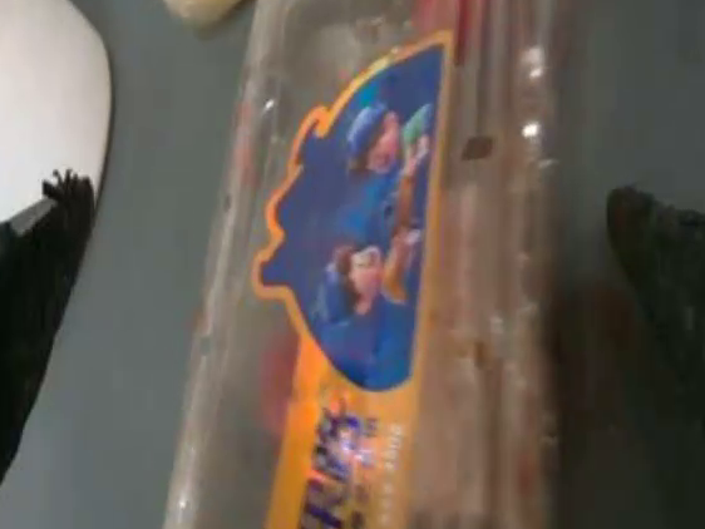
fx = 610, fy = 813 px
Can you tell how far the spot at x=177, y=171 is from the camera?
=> 0.265 metres.
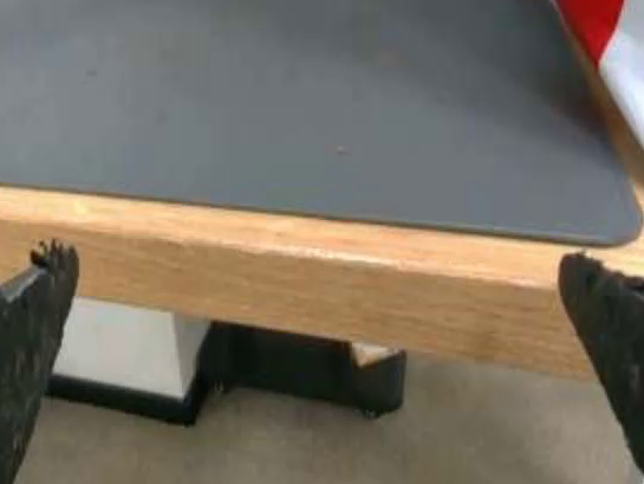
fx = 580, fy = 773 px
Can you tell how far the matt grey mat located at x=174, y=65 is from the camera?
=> 0.296 metres.
